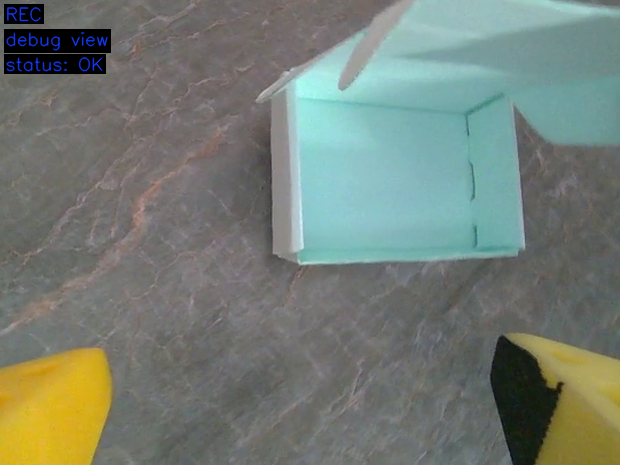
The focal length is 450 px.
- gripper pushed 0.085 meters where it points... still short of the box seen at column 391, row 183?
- Yes.
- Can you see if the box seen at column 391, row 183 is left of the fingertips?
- No.
